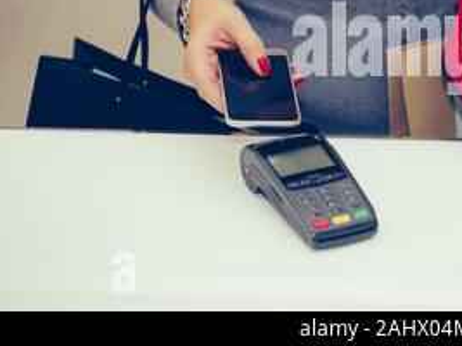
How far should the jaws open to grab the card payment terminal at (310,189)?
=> 0.08 m
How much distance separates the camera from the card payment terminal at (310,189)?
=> 1.67 m
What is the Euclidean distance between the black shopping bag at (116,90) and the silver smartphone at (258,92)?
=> 0.21 m
